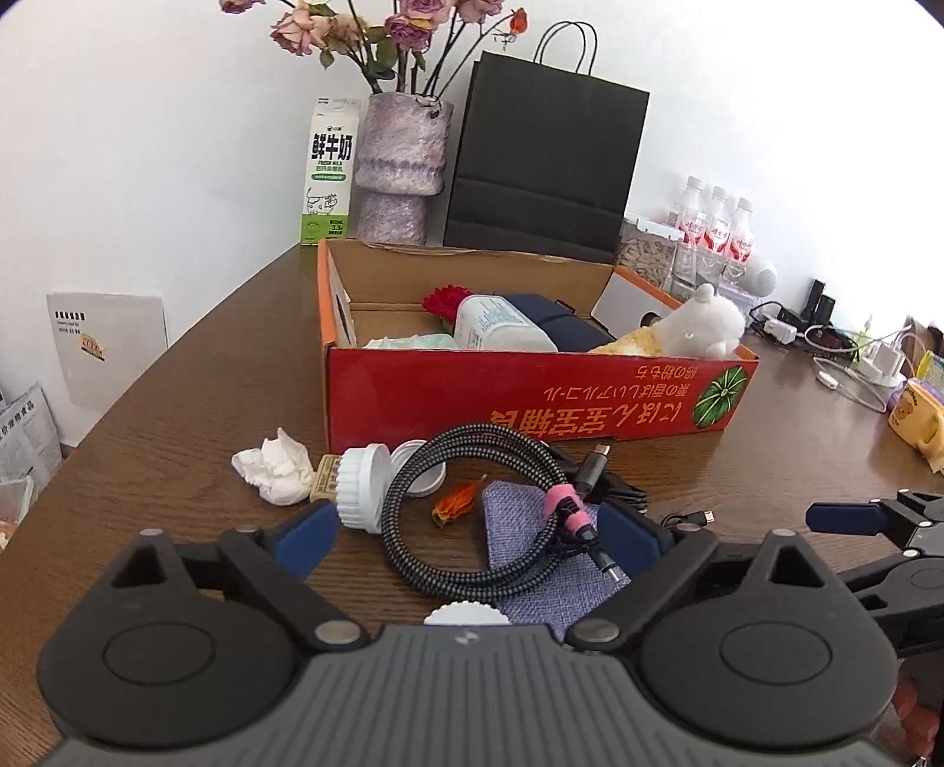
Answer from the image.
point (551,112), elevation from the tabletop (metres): 0.250
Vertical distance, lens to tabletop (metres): 0.165
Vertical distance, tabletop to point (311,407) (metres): 0.000
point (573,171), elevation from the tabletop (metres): 0.168
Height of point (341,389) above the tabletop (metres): 0.052
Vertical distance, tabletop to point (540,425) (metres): 0.023
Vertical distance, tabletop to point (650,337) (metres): 0.066
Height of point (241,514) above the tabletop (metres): 0.000
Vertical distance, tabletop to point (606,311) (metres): 0.021
